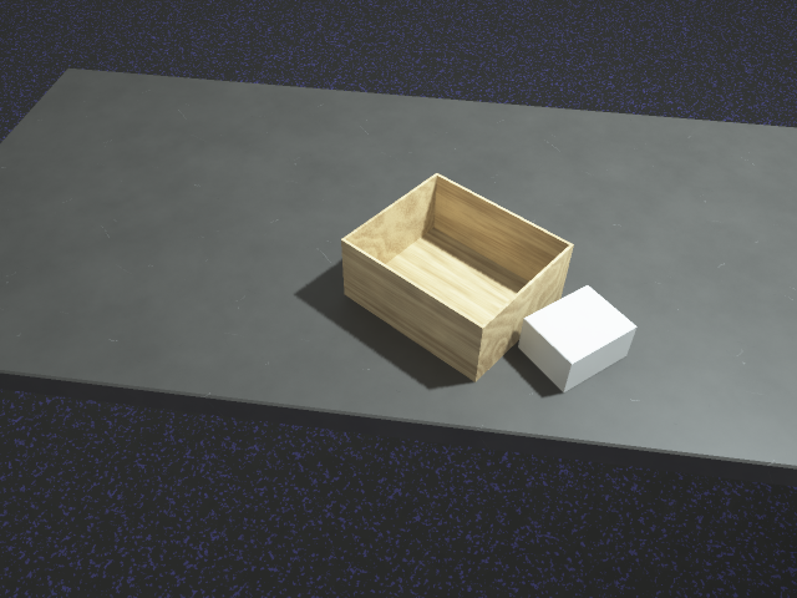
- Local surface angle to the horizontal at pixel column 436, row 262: 0°
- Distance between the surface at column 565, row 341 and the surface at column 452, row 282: 0.15 m
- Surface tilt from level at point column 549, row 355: 90°
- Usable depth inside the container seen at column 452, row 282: 0.07 m
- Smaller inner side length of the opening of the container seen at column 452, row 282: 0.13 m
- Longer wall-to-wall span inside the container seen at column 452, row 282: 0.16 m
